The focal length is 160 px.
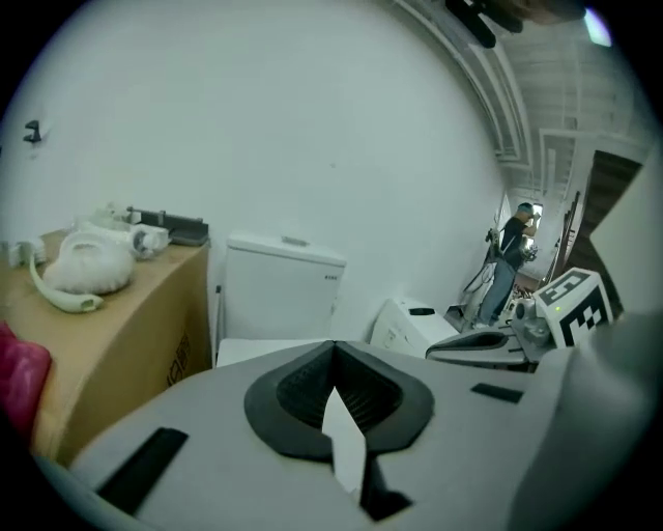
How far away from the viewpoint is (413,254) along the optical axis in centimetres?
92.7

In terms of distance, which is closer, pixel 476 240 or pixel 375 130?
pixel 375 130

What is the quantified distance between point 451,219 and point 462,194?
0.284m

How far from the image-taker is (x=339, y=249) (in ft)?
2.349

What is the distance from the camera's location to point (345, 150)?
57.7 centimetres

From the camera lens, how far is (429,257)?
100.7 cm

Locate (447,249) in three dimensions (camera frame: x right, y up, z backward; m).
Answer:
(0.908, 0.121, -1.082)

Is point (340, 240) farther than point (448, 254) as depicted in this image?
No

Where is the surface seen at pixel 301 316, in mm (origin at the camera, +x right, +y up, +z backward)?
(-100, -170, -489)

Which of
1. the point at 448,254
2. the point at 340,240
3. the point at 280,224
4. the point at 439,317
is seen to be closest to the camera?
the point at 280,224

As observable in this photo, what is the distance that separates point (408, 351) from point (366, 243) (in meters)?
0.582

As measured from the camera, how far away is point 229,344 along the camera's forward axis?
0.363m

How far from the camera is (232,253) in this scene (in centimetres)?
35.5

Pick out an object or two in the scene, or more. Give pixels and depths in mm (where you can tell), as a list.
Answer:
- person [510, 260]
- lid [254, 352]: 376 mm

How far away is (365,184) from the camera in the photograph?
663 mm

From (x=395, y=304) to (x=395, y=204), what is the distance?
56.2cm

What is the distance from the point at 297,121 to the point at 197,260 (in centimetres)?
60.3

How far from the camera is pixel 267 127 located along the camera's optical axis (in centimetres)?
43.4
